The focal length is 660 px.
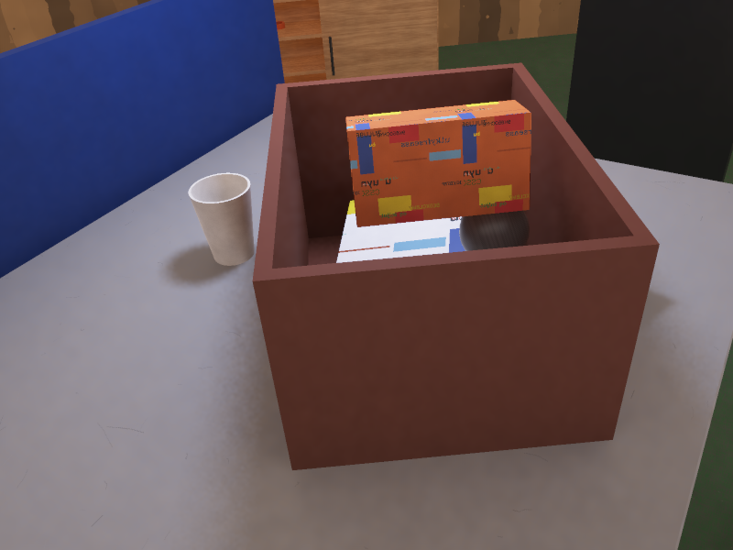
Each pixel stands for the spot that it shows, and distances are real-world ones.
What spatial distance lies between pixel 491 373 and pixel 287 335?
0.17 metres

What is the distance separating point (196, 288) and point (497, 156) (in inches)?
17.03

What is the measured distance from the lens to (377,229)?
79.0cm

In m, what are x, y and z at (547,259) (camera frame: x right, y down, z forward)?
(0.134, -0.011, 0.489)

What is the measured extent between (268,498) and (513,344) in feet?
0.84

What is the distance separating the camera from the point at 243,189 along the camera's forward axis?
2.878ft

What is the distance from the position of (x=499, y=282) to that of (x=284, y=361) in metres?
0.18

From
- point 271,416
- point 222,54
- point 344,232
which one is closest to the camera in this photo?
point 271,416

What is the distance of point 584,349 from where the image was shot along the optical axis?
1.791 ft

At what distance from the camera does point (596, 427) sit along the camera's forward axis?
60.6cm

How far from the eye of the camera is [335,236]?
0.92 meters

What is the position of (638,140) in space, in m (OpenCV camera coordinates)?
(0.861, -0.425, 2.099)

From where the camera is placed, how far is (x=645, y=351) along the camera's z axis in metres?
0.71

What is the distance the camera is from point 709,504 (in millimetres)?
1315

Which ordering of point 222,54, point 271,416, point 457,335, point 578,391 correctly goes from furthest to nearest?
point 222,54 → point 271,416 → point 578,391 → point 457,335

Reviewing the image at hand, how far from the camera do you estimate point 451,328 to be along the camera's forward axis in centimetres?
52.3

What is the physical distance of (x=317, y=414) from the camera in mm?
571

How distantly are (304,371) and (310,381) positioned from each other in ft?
0.04

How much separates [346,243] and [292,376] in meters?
0.27

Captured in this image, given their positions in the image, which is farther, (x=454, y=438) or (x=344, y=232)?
(x=344, y=232)

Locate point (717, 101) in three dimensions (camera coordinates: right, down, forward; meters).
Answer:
(1.016, -0.502, 1.915)
